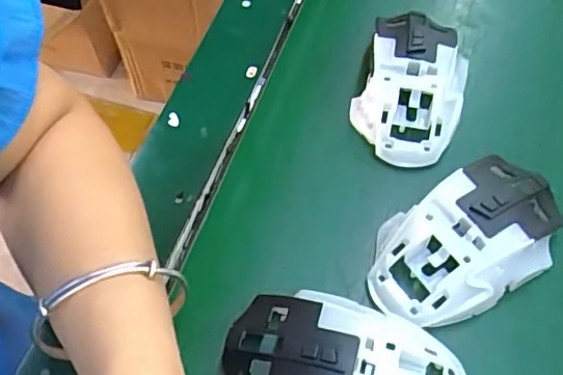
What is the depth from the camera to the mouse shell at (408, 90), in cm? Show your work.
Opposite edges: (409, 12), (408, 168)
True size parallel to the image plane ≈ 9.8 cm
Size in the image = √((409 − 408)² + (168 − 12)²) = 156 px
Focal length ≈ 600 px
Distance from the camera = focal length × true size / size in the image = 600 × 9.8 / 156 = 37.7 cm
